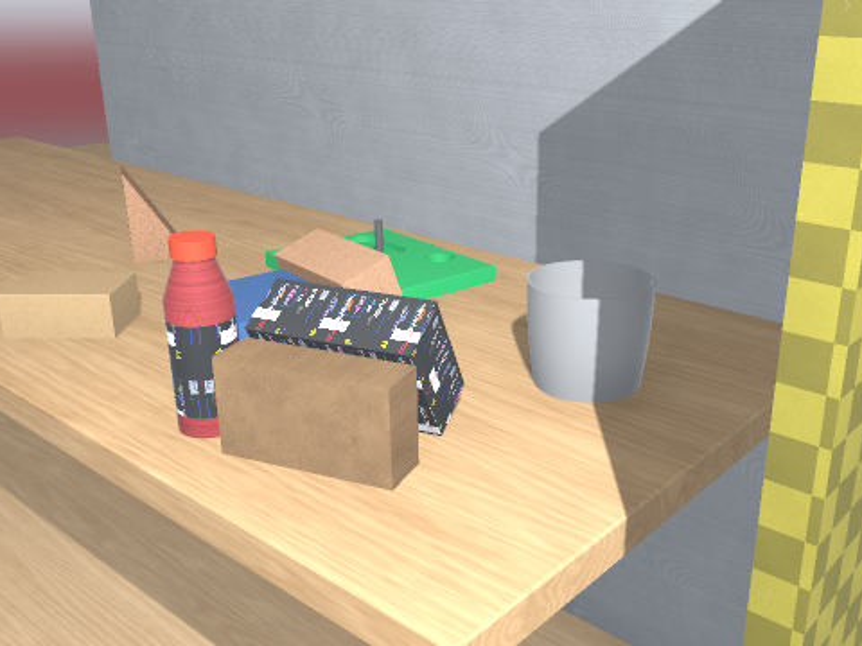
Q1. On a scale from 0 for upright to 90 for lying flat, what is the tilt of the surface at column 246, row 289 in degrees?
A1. 90

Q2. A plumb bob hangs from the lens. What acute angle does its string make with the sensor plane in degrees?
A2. 21

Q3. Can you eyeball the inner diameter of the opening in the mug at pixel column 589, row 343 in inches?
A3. 3.8

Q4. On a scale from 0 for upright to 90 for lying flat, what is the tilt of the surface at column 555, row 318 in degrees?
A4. 2

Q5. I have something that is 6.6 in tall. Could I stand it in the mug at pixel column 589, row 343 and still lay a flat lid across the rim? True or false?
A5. false

